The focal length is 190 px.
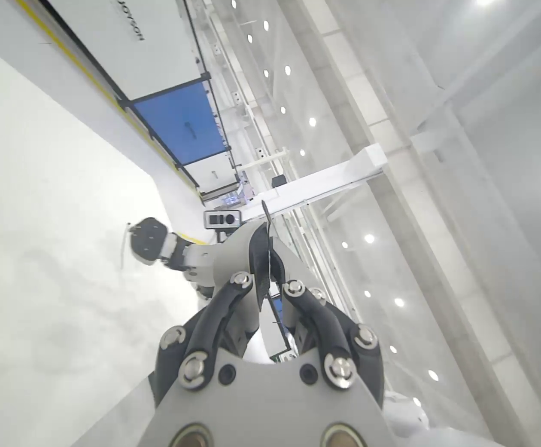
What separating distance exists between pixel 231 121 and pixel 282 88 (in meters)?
1.391

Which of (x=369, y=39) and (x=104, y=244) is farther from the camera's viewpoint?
(x=369, y=39)

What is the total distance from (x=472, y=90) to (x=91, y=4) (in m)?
3.207

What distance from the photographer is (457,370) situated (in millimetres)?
2967

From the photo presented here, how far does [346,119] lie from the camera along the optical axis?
10.803 ft

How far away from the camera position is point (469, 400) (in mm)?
2956

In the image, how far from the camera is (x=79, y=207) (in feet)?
1.120

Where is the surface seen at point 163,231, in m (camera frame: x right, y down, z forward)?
(-0.139, 0.011, 0.242)

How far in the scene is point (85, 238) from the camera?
330mm

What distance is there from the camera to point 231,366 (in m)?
0.061

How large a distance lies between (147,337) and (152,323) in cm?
3.6

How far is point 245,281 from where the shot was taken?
8.7 centimetres

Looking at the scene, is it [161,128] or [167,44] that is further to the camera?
[161,128]

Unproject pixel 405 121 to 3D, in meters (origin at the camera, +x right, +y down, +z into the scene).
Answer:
(1.790, -1.355, 2.638)

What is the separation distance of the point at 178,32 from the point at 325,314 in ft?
6.307

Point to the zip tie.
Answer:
(265, 213)

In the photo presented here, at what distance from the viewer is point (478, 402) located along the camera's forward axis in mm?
2862

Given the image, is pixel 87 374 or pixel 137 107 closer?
pixel 87 374
